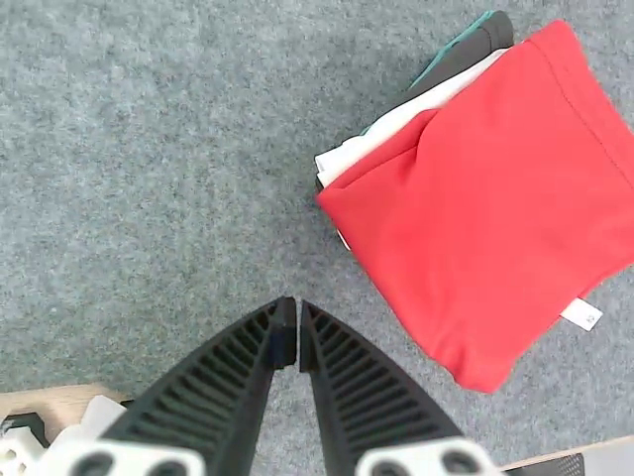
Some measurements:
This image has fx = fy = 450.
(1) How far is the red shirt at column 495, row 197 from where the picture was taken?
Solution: Approximately 24.4 cm
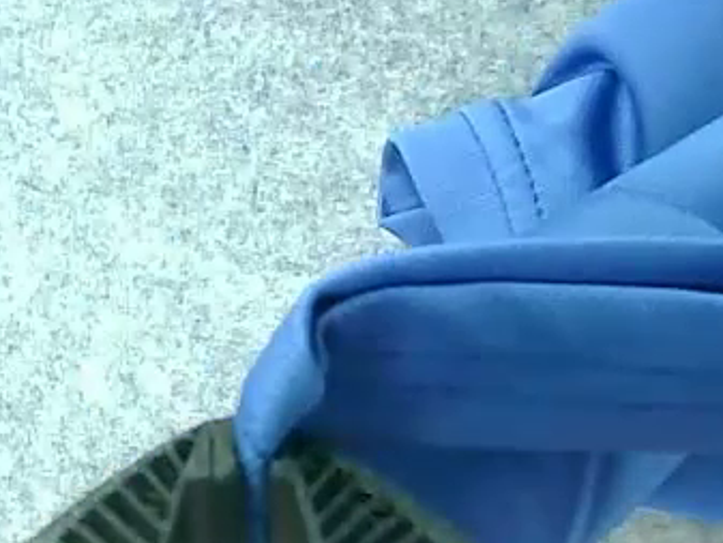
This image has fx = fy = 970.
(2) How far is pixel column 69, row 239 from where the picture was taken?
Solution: Approximately 29.4 cm
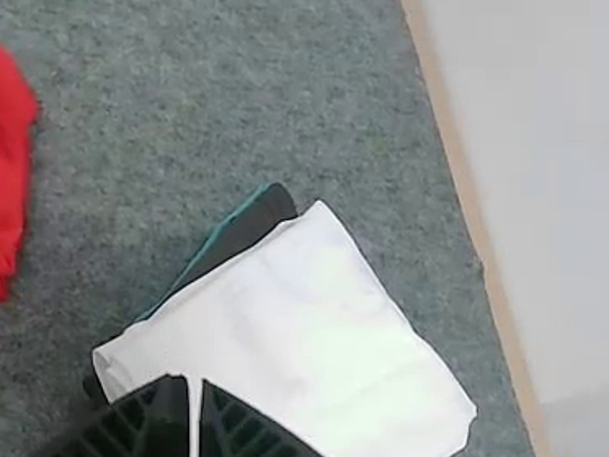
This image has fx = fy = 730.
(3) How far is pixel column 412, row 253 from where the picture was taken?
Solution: Approximately 53.4 cm
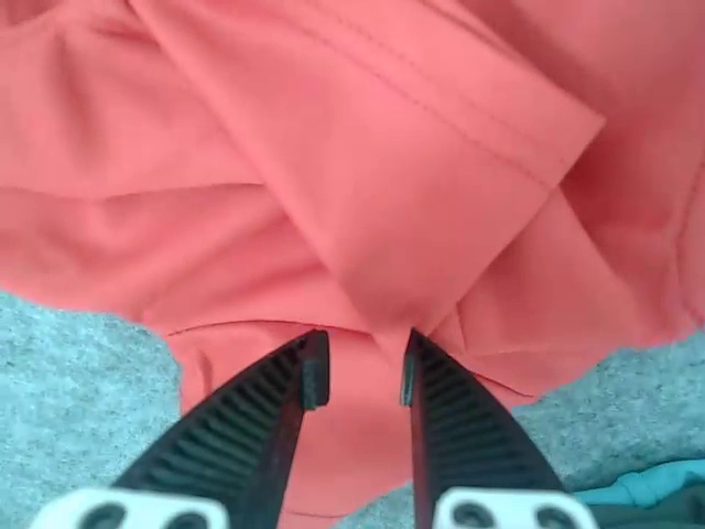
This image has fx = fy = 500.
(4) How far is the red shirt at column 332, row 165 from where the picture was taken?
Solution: Approximately 12.4 cm
